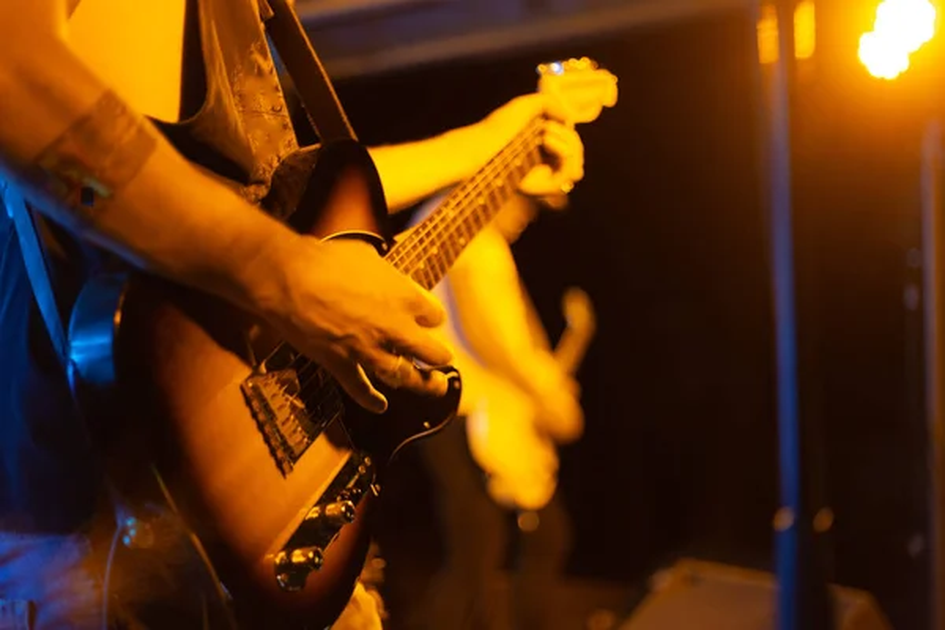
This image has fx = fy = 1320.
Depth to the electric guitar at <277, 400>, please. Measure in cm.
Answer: roughly 179.3 cm
